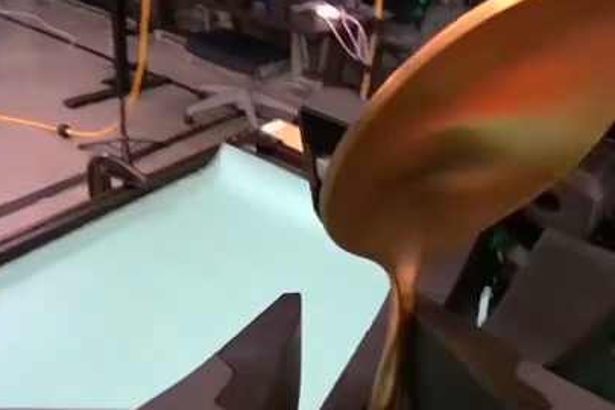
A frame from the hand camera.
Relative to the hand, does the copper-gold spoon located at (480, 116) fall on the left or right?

right

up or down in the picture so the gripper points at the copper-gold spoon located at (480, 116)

up

